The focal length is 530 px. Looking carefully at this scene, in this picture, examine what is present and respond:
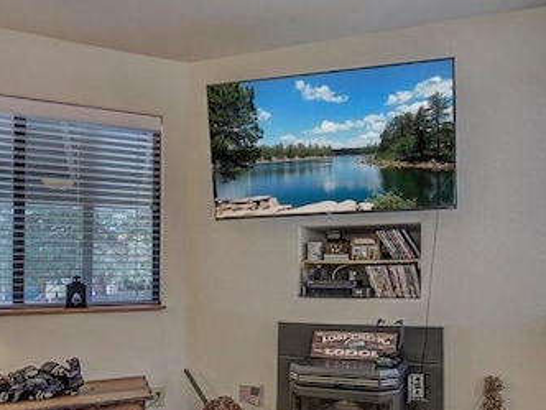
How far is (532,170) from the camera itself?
264cm

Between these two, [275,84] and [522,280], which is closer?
[522,280]

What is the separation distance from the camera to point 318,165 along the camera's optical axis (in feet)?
9.79

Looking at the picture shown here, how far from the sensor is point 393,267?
2.96m

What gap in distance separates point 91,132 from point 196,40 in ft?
2.87

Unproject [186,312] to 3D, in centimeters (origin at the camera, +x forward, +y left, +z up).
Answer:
(353, 55, -70)

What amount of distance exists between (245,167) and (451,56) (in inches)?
51.9

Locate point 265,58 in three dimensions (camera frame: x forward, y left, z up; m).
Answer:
(3.42, 0.03, 0.91)

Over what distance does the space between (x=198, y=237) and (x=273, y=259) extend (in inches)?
22.3

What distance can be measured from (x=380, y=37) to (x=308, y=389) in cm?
202

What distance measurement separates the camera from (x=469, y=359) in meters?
2.71

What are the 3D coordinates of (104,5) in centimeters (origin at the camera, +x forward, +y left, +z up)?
(289, 84, 100)

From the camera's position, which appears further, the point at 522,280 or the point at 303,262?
the point at 303,262

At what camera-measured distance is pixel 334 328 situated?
3.05 metres

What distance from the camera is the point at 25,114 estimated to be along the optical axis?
3.30m

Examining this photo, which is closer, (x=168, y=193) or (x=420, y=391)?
(x=420, y=391)

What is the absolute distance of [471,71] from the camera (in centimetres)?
283

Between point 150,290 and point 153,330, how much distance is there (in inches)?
10.2

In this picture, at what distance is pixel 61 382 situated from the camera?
2847mm

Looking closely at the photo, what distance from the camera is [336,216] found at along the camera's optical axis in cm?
307

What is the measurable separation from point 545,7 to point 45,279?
3.18 m
